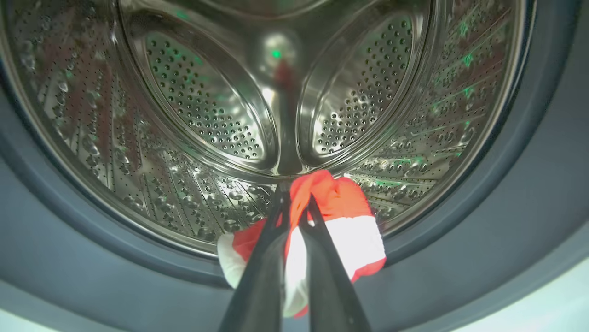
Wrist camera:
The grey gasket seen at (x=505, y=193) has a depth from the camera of 0.129 metres.
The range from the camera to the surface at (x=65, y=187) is 0.166 metres.
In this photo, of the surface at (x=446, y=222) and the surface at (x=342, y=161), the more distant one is the surface at (x=342, y=161).
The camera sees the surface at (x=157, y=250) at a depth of 0.213 metres.
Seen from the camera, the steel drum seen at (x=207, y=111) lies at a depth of 0.450 metres.
